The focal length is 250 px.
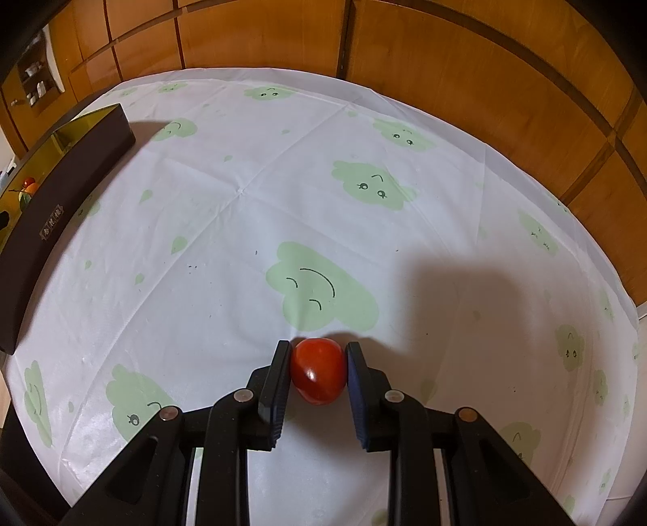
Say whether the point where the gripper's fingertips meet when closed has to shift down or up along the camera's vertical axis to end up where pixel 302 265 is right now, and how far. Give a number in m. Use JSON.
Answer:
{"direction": "up", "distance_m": 0.047}

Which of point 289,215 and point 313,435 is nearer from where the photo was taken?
point 313,435

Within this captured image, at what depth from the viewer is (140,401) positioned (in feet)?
0.326

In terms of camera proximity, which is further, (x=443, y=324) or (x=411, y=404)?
(x=443, y=324)

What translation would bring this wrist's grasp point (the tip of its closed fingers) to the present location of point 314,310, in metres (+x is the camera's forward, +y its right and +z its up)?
(0.004, -0.003, 0.021)

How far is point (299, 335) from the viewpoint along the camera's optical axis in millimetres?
127

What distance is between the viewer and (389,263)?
150mm

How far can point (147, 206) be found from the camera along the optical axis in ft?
0.494

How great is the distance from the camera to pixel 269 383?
3.33 inches

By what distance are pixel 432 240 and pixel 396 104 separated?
211 millimetres

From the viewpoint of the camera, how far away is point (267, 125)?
0.199m

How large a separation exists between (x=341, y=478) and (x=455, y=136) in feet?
1.109

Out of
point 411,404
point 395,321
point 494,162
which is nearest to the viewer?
point 411,404

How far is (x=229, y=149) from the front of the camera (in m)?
0.181

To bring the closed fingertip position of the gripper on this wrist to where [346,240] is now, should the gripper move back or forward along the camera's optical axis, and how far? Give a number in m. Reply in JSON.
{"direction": "forward", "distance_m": 0.024}

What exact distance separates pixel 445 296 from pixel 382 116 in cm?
20.9

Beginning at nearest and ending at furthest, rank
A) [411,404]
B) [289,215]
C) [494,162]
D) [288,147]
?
[411,404] → [289,215] → [288,147] → [494,162]

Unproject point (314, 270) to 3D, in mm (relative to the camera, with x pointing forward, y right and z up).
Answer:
(144, -2, 7)

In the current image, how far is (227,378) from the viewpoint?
113 millimetres

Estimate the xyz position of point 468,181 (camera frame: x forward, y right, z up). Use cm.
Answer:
(19.3, 14.4, 9.7)

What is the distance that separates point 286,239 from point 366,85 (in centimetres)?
29.6

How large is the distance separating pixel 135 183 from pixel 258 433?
0.215m

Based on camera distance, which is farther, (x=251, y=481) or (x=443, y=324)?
(x=443, y=324)

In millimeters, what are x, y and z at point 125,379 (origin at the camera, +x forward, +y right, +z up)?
(102, -110, -55)

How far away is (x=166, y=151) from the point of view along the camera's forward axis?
0.584ft

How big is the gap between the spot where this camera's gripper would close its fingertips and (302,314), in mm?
22

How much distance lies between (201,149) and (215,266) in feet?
0.403
